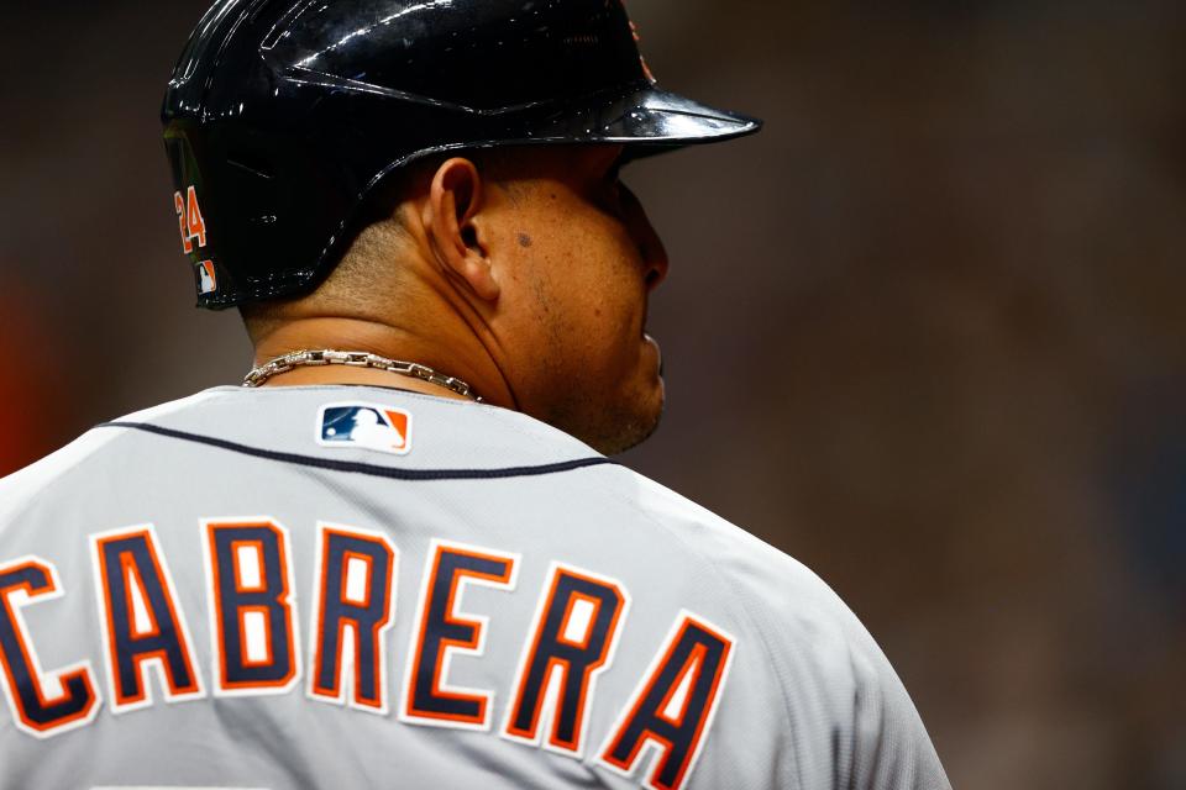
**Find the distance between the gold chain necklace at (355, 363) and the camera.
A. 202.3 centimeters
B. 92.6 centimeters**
B.

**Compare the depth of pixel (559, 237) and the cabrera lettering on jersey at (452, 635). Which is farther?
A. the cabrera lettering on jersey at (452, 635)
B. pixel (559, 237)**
B.

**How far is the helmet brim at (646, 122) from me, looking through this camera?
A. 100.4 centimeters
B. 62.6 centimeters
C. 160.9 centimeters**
A.

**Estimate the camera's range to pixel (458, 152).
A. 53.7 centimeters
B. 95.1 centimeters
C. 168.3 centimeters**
B.

